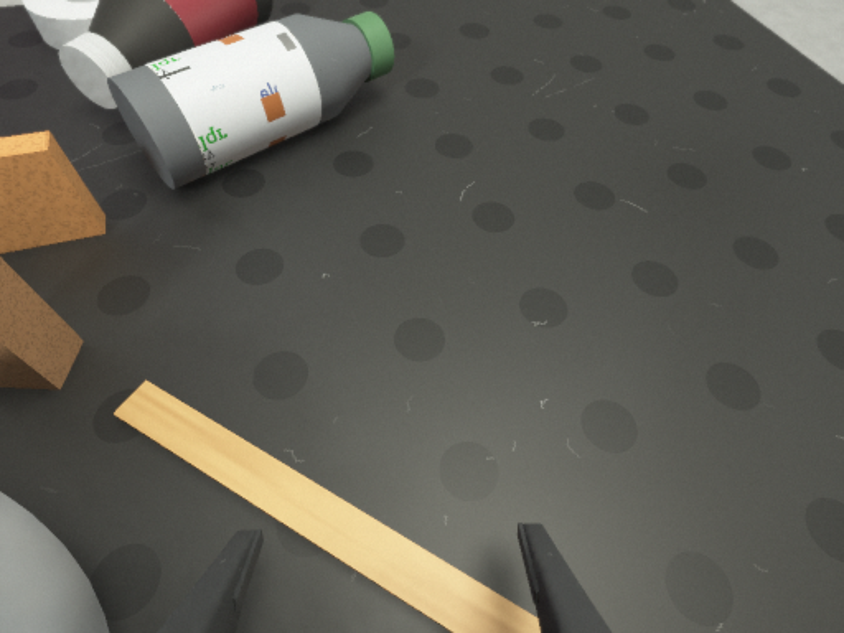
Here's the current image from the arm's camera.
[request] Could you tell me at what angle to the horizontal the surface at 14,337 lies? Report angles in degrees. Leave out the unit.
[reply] 90
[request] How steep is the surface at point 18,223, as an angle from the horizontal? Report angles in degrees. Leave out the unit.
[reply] 90
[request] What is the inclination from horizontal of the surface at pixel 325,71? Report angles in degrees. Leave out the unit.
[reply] 64
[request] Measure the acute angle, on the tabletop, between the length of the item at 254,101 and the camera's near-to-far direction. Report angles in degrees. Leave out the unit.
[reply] 46
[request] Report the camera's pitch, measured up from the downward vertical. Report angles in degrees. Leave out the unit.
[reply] 34
